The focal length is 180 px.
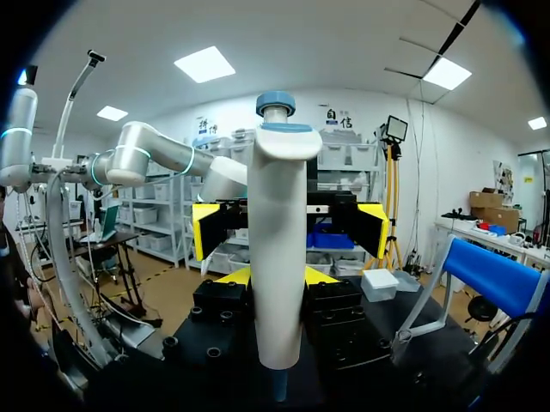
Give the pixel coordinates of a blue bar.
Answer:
(495, 269)

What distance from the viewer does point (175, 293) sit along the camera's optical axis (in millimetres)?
1542

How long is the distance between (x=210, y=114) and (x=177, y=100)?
0.69m

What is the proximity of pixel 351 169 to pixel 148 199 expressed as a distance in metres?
2.82

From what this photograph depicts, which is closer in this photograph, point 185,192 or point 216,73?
point 216,73

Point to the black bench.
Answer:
(413, 342)

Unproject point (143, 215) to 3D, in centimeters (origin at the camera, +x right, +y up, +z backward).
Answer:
(-221.2, -23.5, -234.8)

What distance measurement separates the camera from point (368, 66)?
1.53 metres

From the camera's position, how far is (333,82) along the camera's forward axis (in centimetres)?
205.4

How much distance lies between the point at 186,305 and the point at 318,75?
3.06 metres

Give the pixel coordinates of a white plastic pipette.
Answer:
(278, 249)

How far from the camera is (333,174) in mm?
2105

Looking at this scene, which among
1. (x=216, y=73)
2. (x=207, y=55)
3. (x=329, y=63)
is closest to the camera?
(x=207, y=55)

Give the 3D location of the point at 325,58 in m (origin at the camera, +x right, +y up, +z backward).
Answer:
(0.532, 1.627, -1.558)

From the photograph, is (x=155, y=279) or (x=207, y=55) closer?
(x=207, y=55)

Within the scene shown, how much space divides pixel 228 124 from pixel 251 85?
0.70m

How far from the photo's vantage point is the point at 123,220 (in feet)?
8.51

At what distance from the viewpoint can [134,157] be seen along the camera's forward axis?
0.37 meters

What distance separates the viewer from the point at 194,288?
172.5 centimetres

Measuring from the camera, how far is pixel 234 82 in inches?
83.90
